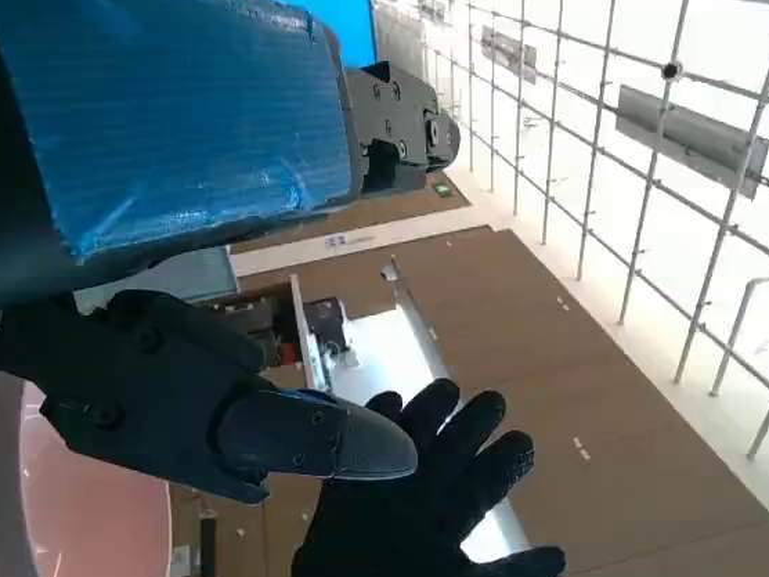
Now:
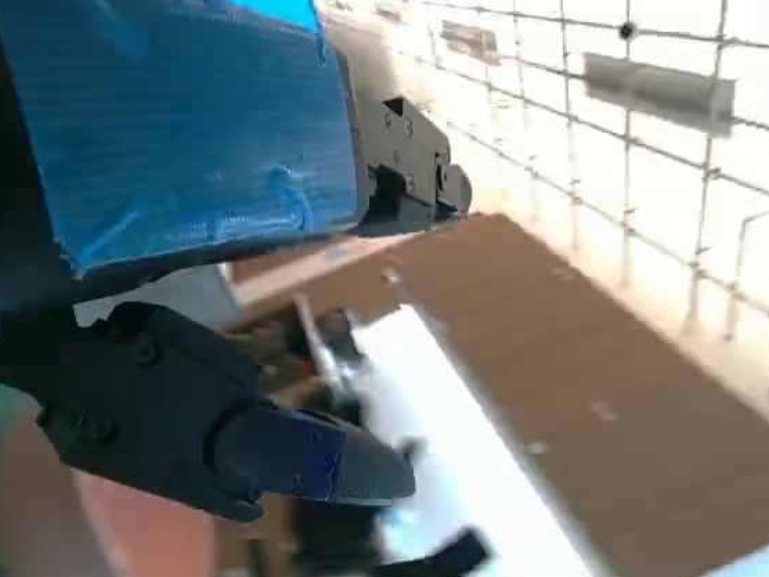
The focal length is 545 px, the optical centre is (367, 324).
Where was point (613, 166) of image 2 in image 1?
[630, 204]
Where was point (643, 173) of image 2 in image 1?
[659, 217]
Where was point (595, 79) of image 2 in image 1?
[627, 113]
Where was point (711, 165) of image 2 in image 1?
[730, 221]
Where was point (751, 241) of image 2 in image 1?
[753, 303]
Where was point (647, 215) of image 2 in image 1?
[655, 259]
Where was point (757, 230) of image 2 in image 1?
[761, 293]
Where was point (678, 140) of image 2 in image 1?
[700, 190]
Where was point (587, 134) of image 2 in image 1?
[609, 168]
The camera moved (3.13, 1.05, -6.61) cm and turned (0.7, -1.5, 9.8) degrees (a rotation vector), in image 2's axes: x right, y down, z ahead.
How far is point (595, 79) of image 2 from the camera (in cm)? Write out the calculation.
Match in image 1: (627, 113)
Lens distortion: small
Without the rotation = (627, 113) rotated by (-0.7, 1.5, -9.8) degrees = (604, 76)
Shift in x = 604 - 595 = 9 px, too small to triangulate
Depth by eye ≈ 301.6 cm
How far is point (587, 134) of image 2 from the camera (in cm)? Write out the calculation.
Match in image 1: (609, 168)
Lens distortion: small
Without the rotation = (609, 168) rotated by (-0.7, 1.5, -9.8) degrees = (595, 133)
Shift in x = 595 - 587 = 8 px, too small to triangulate
Depth by eye ≈ 333.9 cm
